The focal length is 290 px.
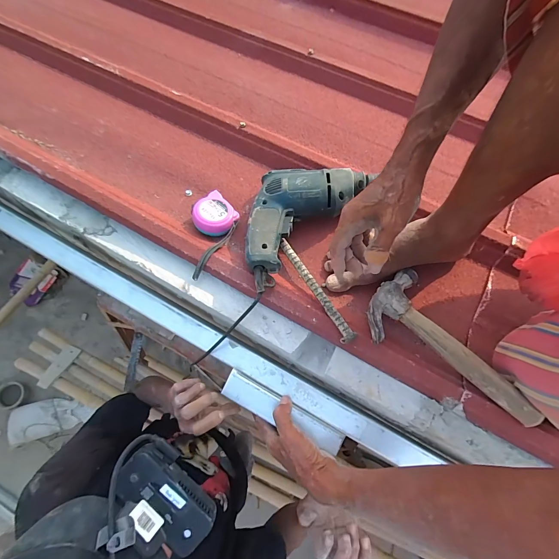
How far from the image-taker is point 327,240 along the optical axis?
49.0 centimetres

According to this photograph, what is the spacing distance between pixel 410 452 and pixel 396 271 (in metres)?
0.26

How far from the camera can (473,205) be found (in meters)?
0.35

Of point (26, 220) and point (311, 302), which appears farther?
point (26, 220)

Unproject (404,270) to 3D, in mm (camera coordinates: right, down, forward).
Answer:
(191, -14, 448)

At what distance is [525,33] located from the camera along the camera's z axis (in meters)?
0.26

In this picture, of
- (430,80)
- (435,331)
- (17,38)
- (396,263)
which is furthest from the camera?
(17,38)

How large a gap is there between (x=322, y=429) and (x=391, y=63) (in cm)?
76.9

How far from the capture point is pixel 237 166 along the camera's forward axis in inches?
21.19

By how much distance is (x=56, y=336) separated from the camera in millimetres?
1906

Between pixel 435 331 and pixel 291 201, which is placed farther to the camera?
pixel 291 201

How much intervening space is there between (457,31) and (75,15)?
886mm

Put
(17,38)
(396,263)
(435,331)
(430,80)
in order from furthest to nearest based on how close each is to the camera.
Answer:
(17,38) → (396,263) → (435,331) → (430,80)

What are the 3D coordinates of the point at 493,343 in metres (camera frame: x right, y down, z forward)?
(0.307, 0.092, 0.419)

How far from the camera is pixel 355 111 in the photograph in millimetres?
600

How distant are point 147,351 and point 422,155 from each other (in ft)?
6.61

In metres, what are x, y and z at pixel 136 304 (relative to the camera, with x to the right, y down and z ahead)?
(-0.242, 0.043, 0.497)

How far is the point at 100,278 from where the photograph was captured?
0.52 metres

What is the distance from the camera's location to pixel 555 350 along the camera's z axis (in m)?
0.33

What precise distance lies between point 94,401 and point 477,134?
2.18 m

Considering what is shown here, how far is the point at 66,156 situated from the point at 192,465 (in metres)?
0.68

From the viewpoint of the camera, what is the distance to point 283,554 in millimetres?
622

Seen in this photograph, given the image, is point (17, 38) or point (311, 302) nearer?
point (311, 302)
